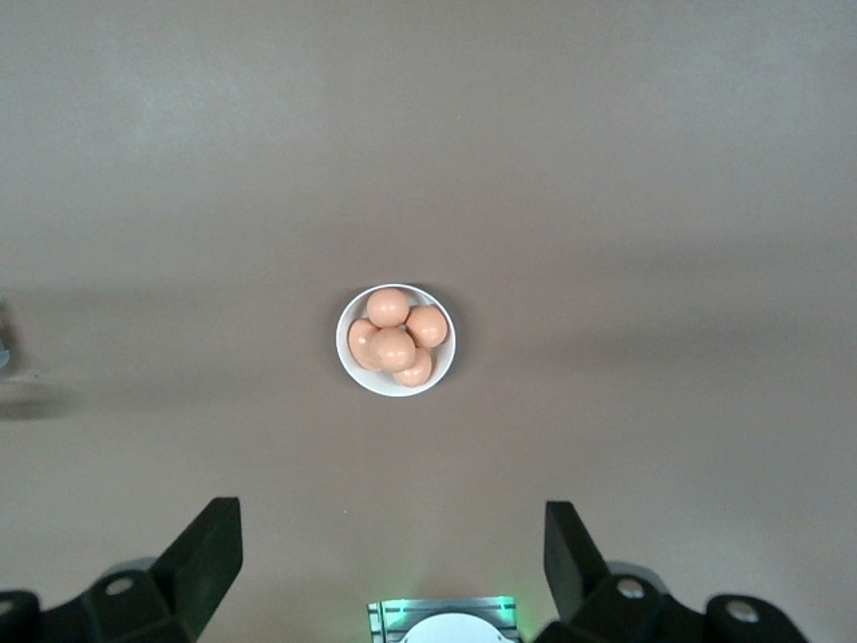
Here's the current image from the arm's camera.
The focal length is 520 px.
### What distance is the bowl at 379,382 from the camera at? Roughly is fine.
55 cm

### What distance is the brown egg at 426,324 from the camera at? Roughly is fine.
51 cm

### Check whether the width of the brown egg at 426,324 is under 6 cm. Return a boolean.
true

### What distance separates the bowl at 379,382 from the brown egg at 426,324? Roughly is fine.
9 cm

